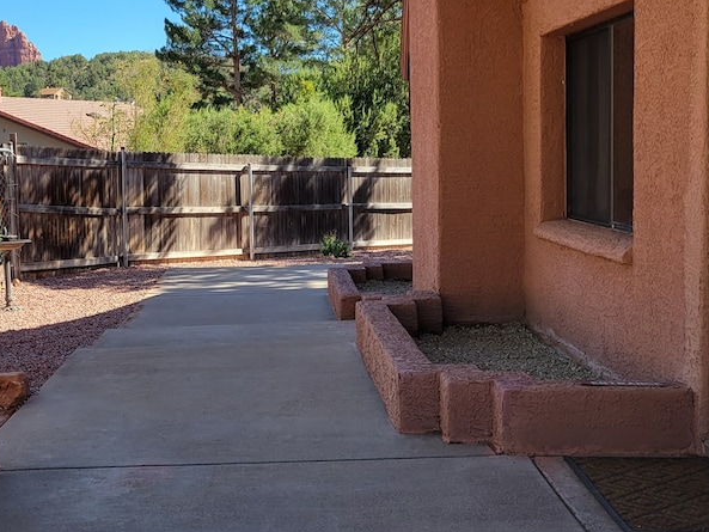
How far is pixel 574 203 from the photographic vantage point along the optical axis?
7756 millimetres

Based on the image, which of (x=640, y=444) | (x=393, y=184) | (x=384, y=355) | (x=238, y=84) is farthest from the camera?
(x=238, y=84)

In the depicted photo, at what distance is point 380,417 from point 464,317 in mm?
2697

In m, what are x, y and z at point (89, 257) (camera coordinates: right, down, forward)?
(-4.29, -0.13, 15.84)

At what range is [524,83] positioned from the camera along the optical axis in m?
8.11

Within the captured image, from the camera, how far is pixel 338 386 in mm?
6546

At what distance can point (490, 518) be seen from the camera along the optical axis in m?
4.22

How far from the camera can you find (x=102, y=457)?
5.09 m

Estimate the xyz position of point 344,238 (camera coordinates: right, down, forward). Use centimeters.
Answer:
(-22, -56, 2047)

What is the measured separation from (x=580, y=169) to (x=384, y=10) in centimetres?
1026

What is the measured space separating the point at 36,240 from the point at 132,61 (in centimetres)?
1751

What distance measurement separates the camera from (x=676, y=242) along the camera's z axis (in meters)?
5.37

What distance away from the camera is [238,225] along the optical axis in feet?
61.1

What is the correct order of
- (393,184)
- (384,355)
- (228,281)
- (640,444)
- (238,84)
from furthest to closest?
(238,84) > (393,184) > (228,281) > (384,355) > (640,444)

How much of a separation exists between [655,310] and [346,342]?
117 inches

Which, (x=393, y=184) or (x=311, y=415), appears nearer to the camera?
(x=311, y=415)

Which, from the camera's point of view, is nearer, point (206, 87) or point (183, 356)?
point (183, 356)

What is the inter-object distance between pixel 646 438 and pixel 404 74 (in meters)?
6.94

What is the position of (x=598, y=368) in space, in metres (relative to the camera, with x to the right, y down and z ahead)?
(1.52, 0.65, 6.52)

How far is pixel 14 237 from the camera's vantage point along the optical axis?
553 inches

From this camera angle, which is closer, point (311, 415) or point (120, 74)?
point (311, 415)

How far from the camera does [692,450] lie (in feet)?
16.7

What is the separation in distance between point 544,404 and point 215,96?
40.0m
